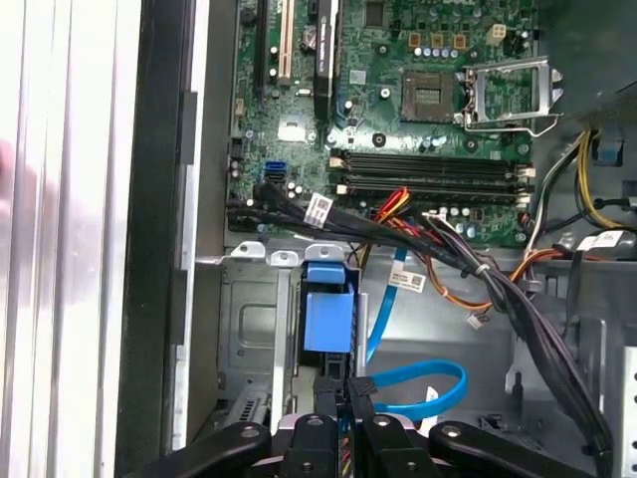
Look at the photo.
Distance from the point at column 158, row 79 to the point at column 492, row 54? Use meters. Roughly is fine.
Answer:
Around 0.28 m, point to point.
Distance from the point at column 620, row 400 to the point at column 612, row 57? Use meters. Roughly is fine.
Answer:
Around 0.21 m, point to point.
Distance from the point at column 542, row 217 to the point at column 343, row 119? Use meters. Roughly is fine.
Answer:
Around 0.18 m, point to point.
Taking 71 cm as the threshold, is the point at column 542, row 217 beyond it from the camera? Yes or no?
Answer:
no
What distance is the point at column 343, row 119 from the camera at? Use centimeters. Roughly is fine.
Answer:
About 32 cm.
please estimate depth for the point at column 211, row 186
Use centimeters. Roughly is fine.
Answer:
That's 26 cm.
